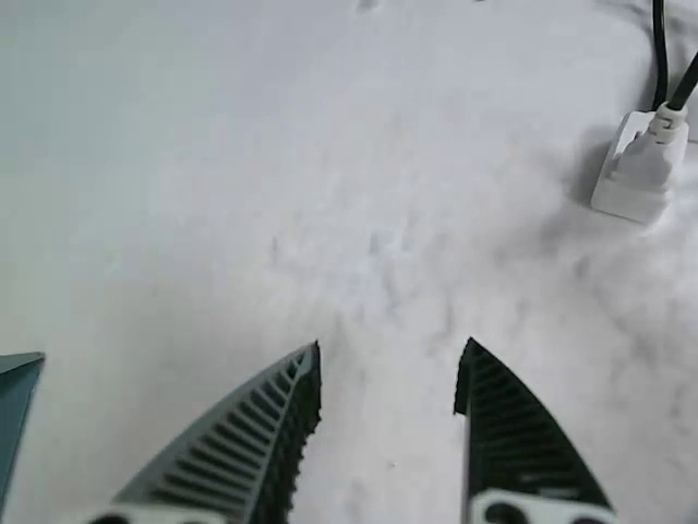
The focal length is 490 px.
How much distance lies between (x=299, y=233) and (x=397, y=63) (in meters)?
0.128

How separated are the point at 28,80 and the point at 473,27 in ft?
1.019

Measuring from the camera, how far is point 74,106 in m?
0.330

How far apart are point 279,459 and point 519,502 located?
0.140 ft

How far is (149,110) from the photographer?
31.5 centimetres

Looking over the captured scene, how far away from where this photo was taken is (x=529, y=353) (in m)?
0.203

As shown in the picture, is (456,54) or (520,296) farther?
(456,54)

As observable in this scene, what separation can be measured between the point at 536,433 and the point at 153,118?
0.974 feet

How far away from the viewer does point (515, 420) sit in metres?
0.097

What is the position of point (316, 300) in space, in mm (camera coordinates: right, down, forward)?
(-15, 18, 230)

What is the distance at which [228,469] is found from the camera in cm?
8.5

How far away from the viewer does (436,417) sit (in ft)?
0.645

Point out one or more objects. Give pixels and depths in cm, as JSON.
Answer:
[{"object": "seated plug", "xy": [656, 146], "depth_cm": 19.3}]

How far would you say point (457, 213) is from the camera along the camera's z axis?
0.241 meters

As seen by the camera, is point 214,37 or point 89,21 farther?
point 89,21

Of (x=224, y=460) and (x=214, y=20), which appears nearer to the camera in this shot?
(x=224, y=460)

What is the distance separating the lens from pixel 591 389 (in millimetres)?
193

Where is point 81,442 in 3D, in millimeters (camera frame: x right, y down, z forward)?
(-117, 79, 216)
